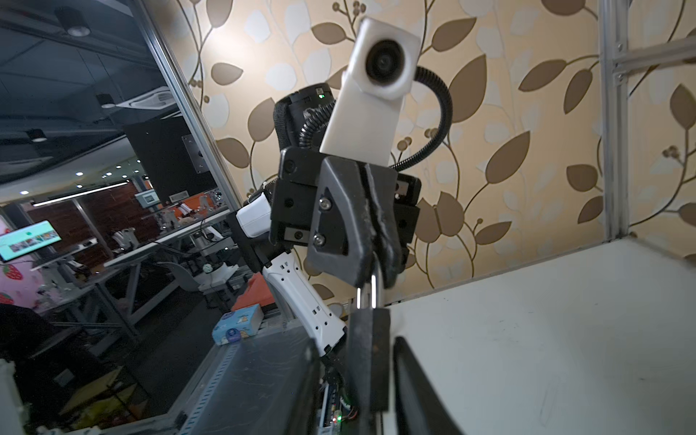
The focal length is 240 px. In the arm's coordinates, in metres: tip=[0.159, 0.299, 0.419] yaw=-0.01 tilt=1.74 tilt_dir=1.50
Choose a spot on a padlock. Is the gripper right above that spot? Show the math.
Padlock: pixel (371, 358)
Going straight down, the gripper lands at: (354, 350)
Error right in the image ≈ 0.009 m
Error up in the image ≈ -0.015 m
Image right, in the arm's axes = (cos(yaw), sin(yaw)) = (cos(-0.01), sin(-0.01)) = (1.000, -0.010)
Image up, in the arm's axes = (-sin(yaw), cos(yaw)) = (0.010, 1.000)
Move = error right × image right + error up × image up = 0.009 × (1.000, -0.010) + (-0.015) × (0.010, 1.000) = (0.009, -0.015) m
Goal = tip + move = (0.159, 0.299) + (0.009, -0.015) = (0.168, 0.284) m
Length of the move = √(0.009² + (-0.015)²) = 0.017 m
Lined up (within 0.02 m)? 0.017 < 0.02, so yes
